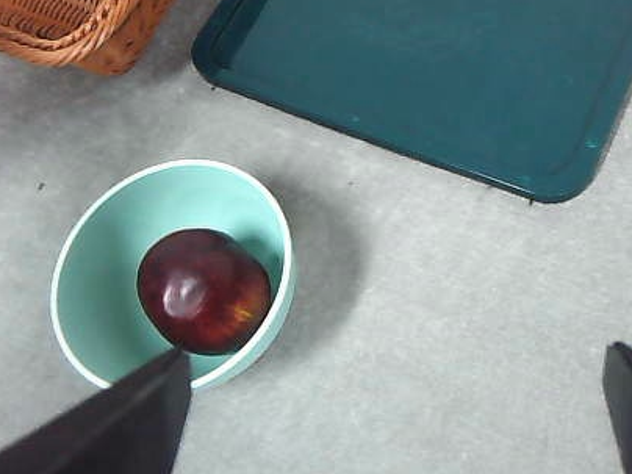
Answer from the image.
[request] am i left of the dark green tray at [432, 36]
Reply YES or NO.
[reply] YES
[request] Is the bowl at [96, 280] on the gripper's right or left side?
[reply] left
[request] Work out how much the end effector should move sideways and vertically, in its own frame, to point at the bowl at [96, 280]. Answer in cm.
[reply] left by 15.4cm; down by 9.9cm
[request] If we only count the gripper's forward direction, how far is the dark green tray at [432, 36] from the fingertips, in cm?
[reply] 34.1cm
